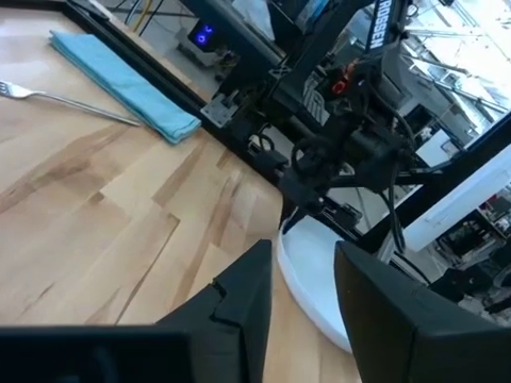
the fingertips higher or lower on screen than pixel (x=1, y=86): lower
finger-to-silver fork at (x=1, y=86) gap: 40.0 centimetres
